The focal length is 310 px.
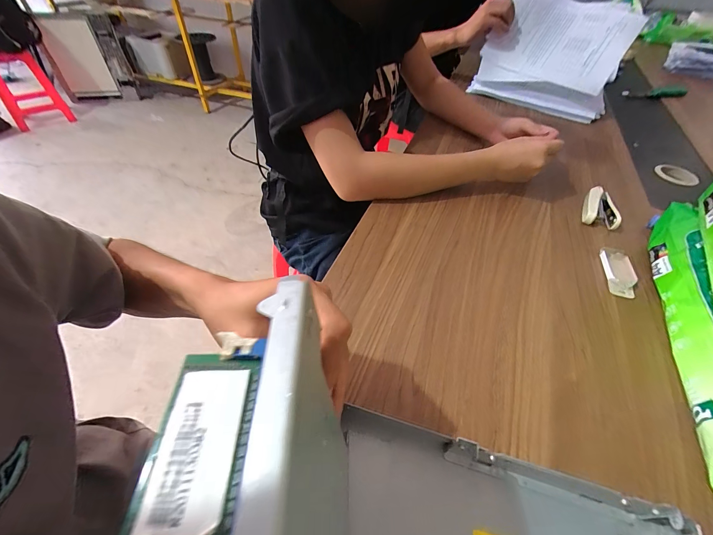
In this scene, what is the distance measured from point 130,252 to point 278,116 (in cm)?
28.7

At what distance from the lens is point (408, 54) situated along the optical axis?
3.150ft

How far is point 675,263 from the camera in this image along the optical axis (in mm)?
390

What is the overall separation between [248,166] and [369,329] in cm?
187.8

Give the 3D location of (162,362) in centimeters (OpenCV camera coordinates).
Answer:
(-68.4, 33.5, 109.5)

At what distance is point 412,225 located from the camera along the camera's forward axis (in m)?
0.457

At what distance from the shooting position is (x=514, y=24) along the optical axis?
826mm

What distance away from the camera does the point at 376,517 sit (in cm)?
22.4

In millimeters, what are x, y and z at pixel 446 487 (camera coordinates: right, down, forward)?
(70, 171, 241)

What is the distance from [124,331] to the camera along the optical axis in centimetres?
117.3

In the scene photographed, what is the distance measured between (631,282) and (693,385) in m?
0.137

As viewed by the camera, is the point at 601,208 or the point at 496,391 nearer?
the point at 496,391

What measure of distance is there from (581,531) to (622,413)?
12.0 cm

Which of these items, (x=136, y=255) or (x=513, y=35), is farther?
(x=513, y=35)

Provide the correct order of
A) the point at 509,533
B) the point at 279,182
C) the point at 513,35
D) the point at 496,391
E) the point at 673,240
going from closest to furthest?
the point at 509,533
the point at 496,391
the point at 673,240
the point at 279,182
the point at 513,35

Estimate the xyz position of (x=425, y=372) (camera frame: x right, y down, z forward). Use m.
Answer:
(0.068, 0.104, 0.309)

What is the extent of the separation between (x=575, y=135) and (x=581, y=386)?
714mm

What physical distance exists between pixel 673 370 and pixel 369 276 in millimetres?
333

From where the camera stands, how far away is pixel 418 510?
23.0 centimetres

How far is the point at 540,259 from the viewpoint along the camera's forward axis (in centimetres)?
42.5

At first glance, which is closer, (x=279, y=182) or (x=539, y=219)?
(x=539, y=219)

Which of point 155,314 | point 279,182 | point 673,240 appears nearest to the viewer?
point 155,314

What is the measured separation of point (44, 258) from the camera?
21.8 cm
